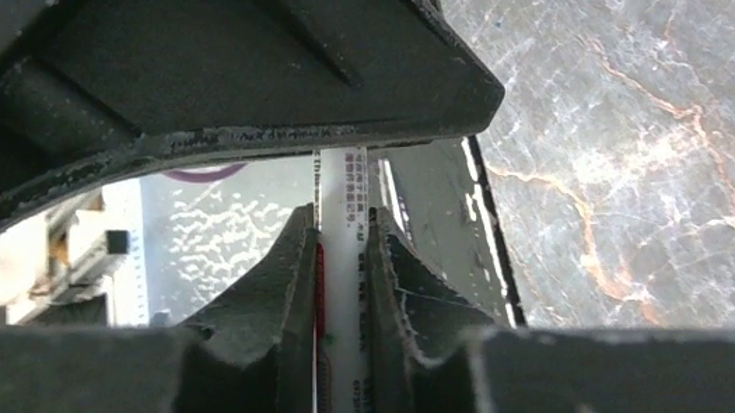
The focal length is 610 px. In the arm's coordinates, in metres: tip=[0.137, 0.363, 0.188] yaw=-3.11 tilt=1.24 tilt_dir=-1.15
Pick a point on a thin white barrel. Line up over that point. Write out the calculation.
Thin white barrel: pixel (339, 233)
Where the gripper would land: (647, 234)
Gap right in the picture: about 0.020 m (measured in the arm's xy plane; from this camera angle, the point appears left of the landing spot)
Gap up in the picture: about -0.005 m
Picture right, in the arm's axes = (cos(yaw), sin(yaw)) = (cos(-3.11), sin(-3.11)) = (-1.000, -0.032)
Picture up, in the arm's axes = (-sin(yaw), cos(yaw)) = (0.032, -1.000)
Move = gap right * picture right + gap up * picture up = 0.020 * (-1.000, -0.032) + (-0.005) * (0.032, -1.000) = (-0.020, 0.004) m
New position = tip + move = (0.137, 0.363) + (-0.020, 0.004) = (0.117, 0.367) m
Distance to move = sqrt((-0.020)^2 + 0.004^2) = 0.02040 m
Lined up to begin with (within 0.02 m)? 0.02040 >= 0.02, so no
